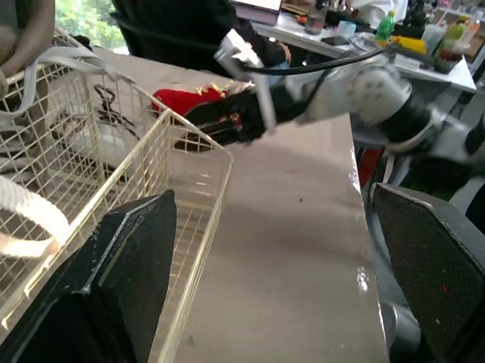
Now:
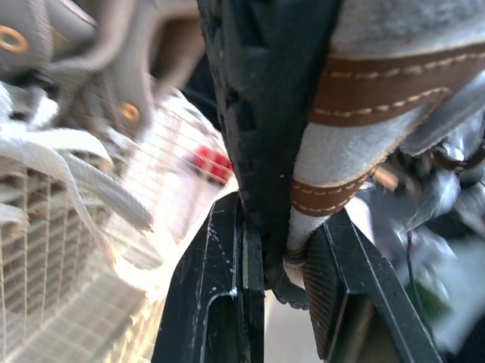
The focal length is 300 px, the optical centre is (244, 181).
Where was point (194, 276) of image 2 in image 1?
on the gripper
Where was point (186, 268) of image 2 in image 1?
on the gripper
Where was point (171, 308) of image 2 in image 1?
on the gripper
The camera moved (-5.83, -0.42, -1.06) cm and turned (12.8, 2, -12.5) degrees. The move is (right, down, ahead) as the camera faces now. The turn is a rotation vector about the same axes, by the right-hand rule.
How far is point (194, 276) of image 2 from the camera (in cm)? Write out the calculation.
Match in image 1: it moves with the camera, so can't triangulate
Depth by eye: about 6.0 cm
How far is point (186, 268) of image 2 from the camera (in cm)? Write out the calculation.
Match in image 1: it moves with the camera, so can't triangulate
Depth by eye: about 6.2 cm
